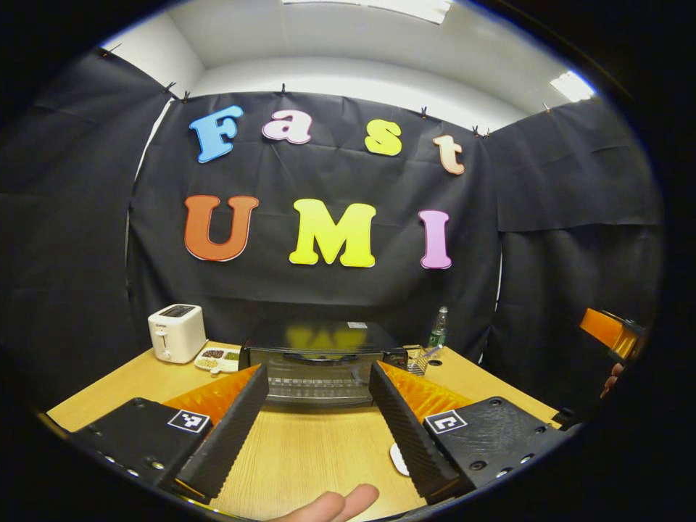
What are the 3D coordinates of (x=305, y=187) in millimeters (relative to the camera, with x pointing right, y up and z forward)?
(-162, 331, 863)

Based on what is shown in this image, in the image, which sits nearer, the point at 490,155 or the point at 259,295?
the point at 259,295

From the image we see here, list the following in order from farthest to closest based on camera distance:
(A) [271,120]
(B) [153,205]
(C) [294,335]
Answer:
1. (A) [271,120]
2. (B) [153,205]
3. (C) [294,335]

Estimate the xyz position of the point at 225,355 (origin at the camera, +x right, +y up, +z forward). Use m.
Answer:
(-0.368, -0.330, 0.580)

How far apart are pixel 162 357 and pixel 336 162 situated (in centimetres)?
101.4

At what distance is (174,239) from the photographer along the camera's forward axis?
70.8cm

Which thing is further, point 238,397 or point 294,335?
point 294,335

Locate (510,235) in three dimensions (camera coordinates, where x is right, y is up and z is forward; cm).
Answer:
(78.9, 14.2, 91.0)

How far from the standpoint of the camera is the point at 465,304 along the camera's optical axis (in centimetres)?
92.1

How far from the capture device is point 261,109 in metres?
0.827

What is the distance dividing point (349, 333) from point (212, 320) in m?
0.574

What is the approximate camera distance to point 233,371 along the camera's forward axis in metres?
0.493

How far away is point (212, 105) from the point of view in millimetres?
745

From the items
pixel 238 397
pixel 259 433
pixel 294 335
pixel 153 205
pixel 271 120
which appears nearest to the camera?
pixel 238 397

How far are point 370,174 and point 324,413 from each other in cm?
96.2

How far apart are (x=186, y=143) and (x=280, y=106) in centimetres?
48.9

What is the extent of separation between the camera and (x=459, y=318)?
0.913m

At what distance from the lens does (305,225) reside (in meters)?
0.854

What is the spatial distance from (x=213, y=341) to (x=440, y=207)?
1.149 metres

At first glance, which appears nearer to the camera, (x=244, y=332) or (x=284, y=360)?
(x=284, y=360)

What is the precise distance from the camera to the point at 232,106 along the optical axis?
784mm

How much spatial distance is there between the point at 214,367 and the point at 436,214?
41.11 inches

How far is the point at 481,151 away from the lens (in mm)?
1017
